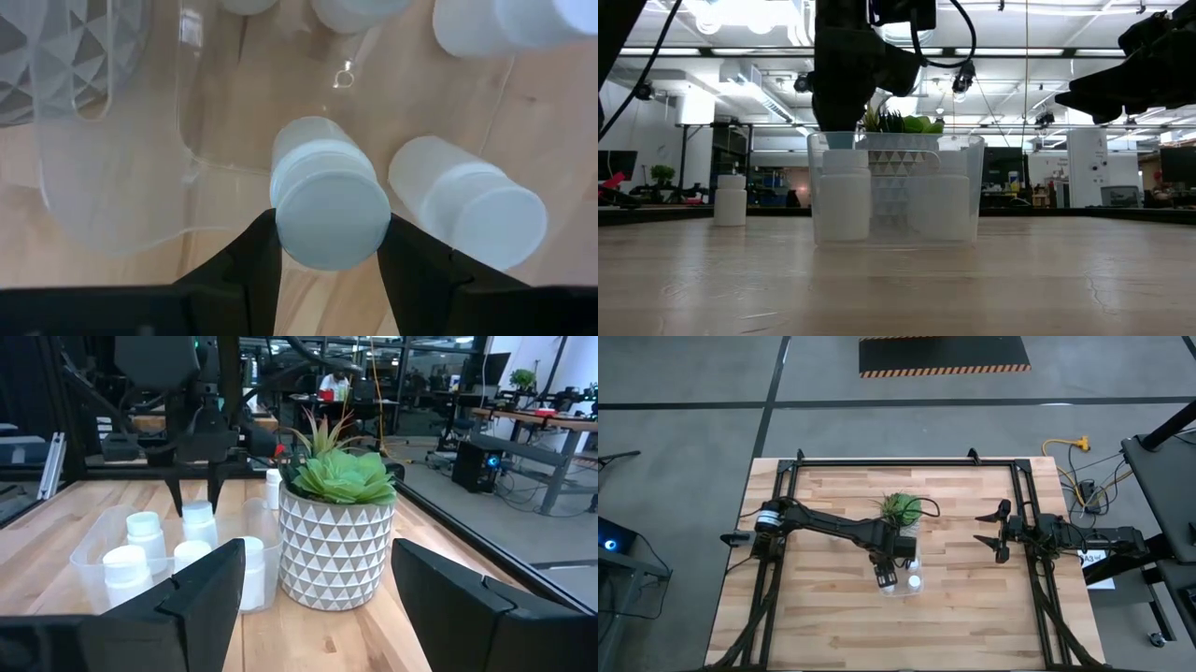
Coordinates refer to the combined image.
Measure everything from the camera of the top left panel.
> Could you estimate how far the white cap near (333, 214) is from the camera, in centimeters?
I'd estimate 8.7 centimetres.
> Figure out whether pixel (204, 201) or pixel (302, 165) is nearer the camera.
Pretty sure it's pixel (302, 165).
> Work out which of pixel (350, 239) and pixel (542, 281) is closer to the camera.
I'd say pixel (350, 239).
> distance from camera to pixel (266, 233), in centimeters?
8.4 centimetres or so.
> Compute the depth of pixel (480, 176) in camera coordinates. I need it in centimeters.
Estimated at 11.7 centimetres.
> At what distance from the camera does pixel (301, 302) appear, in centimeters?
It's 21.8 centimetres away.
